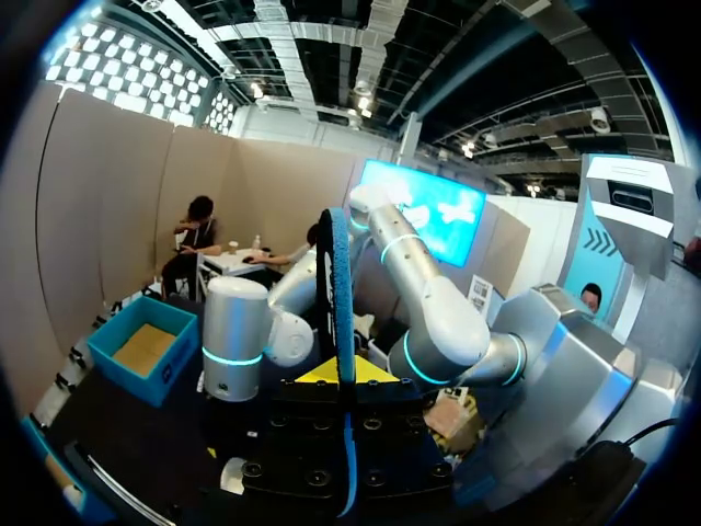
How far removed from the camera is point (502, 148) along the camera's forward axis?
5.505 m

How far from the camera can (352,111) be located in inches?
253.37

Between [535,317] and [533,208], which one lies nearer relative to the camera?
[535,317]

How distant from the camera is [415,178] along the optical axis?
5.573ft

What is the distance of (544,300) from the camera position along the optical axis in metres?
0.358

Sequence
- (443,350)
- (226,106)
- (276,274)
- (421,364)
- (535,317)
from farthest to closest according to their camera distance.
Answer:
(226,106) → (276,274) → (535,317) → (421,364) → (443,350)

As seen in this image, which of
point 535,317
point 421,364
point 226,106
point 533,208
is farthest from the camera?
point 226,106

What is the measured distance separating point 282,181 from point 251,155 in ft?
1.713

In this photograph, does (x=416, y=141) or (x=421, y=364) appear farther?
(x=416, y=141)

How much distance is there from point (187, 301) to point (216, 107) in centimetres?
721.8

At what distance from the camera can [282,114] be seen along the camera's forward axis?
263.38 inches

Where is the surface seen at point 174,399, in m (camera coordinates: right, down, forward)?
(-0.541, 0.407, 0.478)

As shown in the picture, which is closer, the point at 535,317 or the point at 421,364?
the point at 421,364

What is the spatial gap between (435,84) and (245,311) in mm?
6662

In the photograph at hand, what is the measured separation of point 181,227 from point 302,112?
6946 mm

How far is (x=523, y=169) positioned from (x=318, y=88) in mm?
7019

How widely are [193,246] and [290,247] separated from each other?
38.81 inches

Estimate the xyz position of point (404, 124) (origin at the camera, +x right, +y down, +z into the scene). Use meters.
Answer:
(1.825, -4.716, 6.386)

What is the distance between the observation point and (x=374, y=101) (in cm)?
602.7

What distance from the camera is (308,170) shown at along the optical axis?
2119 millimetres

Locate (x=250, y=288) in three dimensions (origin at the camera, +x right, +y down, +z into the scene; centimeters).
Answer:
(-13.9, 2.9, 30.5)

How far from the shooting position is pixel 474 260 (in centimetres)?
217.3

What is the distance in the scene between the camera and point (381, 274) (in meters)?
2.175
